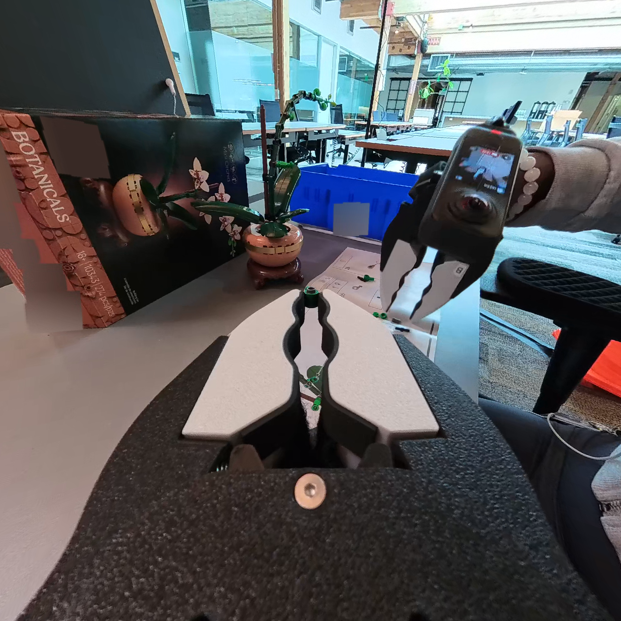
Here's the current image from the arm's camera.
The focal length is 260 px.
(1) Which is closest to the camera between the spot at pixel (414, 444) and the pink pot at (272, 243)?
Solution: the spot at pixel (414, 444)
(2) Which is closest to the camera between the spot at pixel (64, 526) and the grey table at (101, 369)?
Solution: the spot at pixel (64, 526)
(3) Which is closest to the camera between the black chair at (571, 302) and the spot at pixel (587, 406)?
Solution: the black chair at (571, 302)
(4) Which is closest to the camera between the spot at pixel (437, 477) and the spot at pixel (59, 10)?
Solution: the spot at pixel (437, 477)
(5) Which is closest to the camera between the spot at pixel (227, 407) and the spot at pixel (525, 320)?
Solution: the spot at pixel (227, 407)
